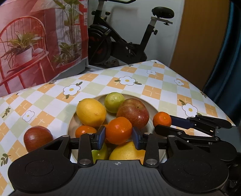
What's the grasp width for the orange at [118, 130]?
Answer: 3.9 cm
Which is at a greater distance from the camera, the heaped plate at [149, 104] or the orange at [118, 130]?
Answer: the heaped plate
